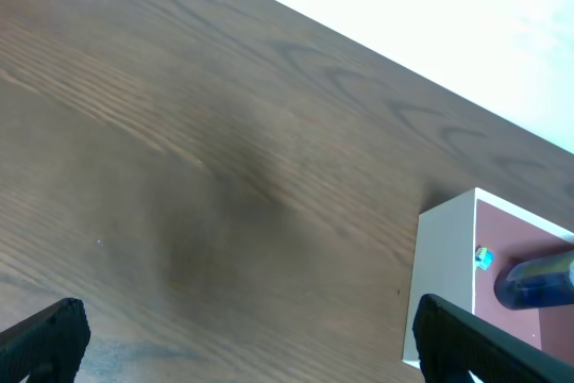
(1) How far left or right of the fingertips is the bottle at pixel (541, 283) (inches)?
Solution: 12.7 right
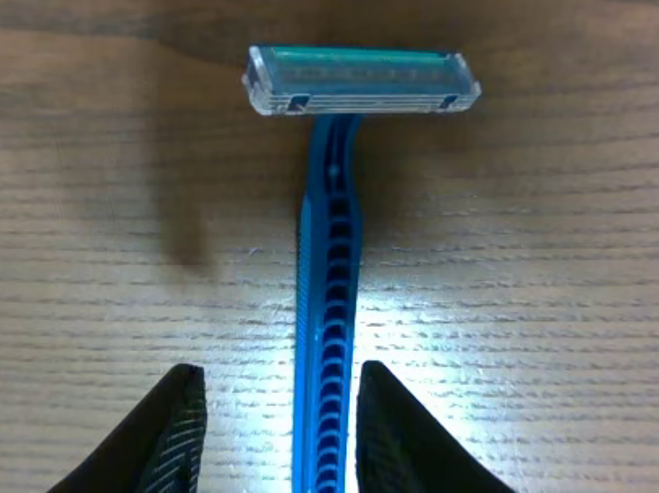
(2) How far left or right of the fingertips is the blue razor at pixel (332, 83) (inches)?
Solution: 0.5 right
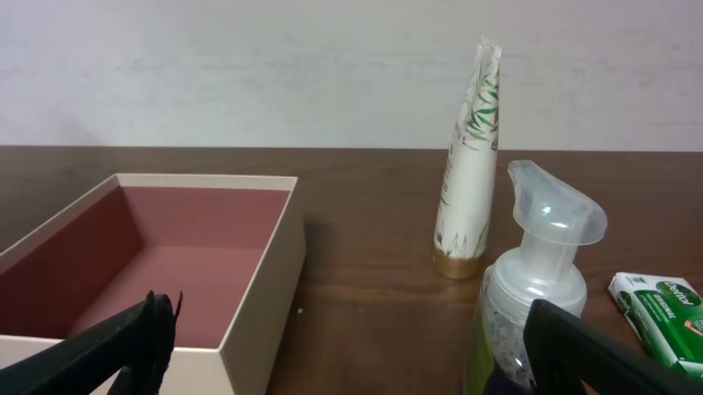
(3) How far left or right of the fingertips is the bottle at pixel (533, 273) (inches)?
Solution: 3.3 right
